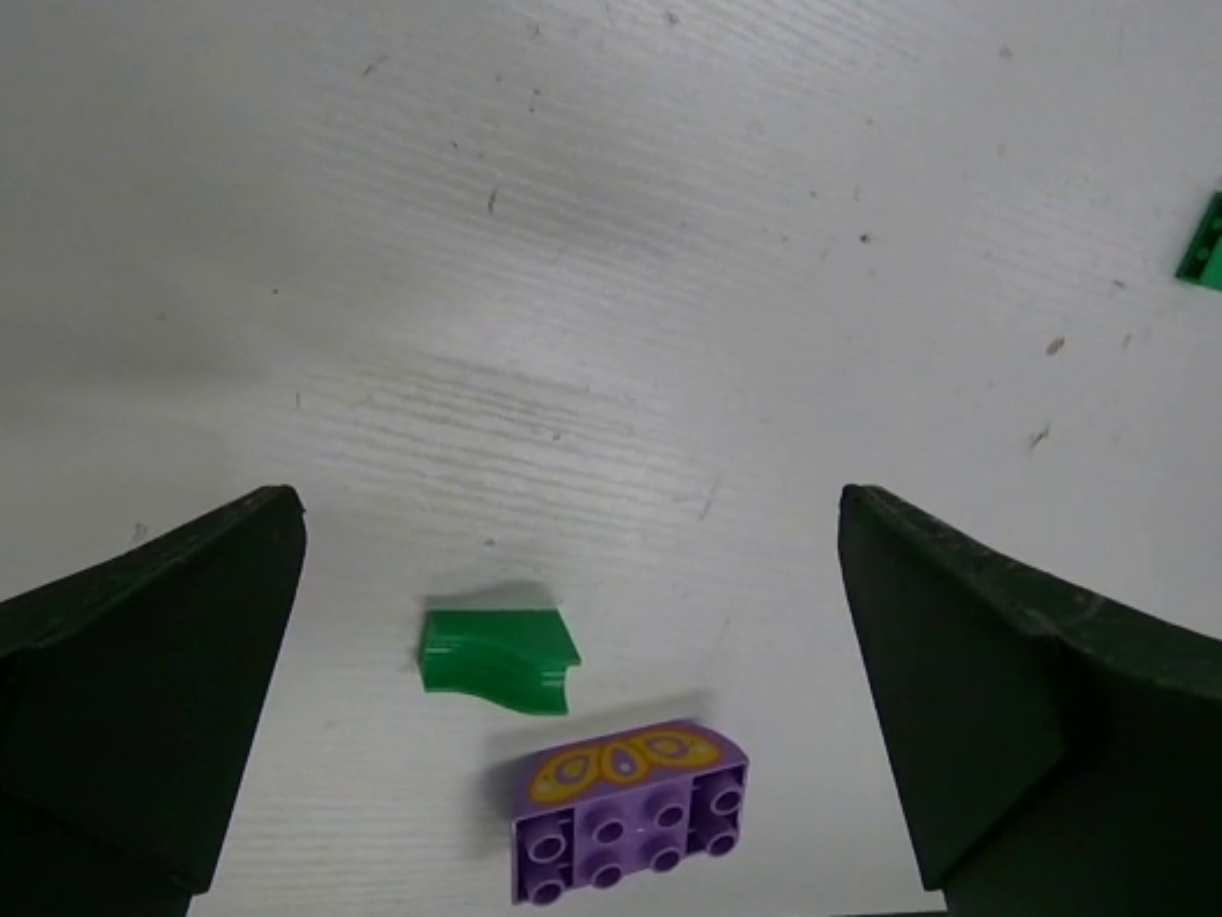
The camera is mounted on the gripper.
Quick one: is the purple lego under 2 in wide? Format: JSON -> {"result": true}
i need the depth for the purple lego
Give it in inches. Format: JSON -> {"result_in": 9}
